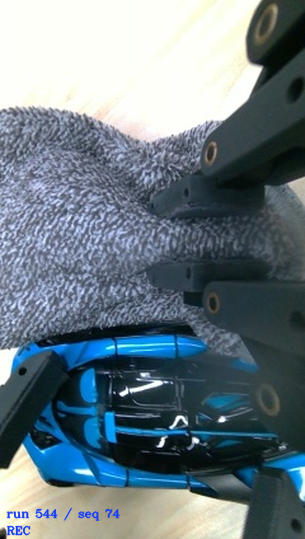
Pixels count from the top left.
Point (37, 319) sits 9.2 centimetres from the camera.
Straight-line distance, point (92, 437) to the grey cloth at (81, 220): 9.1 centimetres.
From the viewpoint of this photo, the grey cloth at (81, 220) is 8.0 centimetres away.
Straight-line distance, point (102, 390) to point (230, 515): 8.9 centimetres.
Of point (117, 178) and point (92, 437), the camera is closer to point (117, 178).
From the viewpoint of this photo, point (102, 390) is 10.8 centimetres away.
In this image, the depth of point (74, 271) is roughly 8.6 centimetres.
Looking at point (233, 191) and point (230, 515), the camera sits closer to point (233, 191).
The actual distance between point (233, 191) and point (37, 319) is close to 7.3 centimetres.
